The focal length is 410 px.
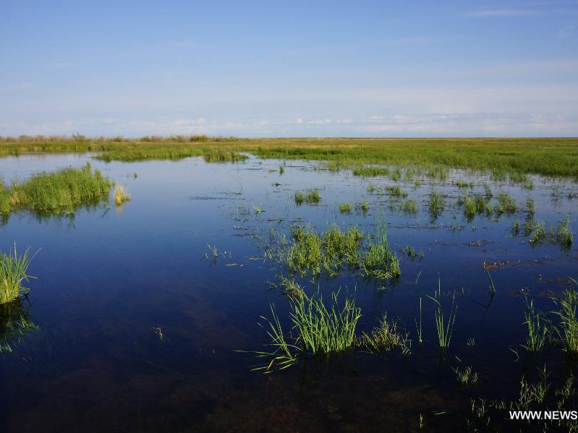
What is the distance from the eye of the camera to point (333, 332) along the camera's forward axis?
6.07 meters

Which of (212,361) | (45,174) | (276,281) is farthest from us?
(45,174)

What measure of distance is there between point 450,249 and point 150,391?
8401mm

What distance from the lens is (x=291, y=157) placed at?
1745 inches

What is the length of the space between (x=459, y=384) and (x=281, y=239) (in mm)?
6966

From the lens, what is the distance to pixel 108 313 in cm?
751

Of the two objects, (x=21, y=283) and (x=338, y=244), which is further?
(x=338, y=244)

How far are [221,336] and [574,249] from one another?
961 cm

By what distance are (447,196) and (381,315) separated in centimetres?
1264

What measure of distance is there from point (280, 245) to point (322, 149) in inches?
1553

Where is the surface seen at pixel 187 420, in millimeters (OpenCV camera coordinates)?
(-1161, 2325, 4698)

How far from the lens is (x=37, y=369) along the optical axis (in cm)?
573

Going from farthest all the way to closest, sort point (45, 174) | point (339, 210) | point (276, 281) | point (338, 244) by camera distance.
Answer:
point (45, 174) > point (339, 210) > point (338, 244) > point (276, 281)

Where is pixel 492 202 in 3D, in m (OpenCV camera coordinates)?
(8.34, -0.56, 16.72)

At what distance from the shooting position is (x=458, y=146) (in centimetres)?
5687

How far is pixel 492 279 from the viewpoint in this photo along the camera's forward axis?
28.8ft

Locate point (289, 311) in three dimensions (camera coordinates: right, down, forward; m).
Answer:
(0.00, 1.70, 7.31)

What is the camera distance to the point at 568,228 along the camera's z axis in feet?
41.0

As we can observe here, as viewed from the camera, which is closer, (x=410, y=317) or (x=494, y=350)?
(x=494, y=350)

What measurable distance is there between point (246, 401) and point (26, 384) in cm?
291

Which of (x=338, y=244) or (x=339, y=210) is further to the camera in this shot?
(x=339, y=210)

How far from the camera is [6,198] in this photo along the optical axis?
16.3 meters

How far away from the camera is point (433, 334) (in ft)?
21.3
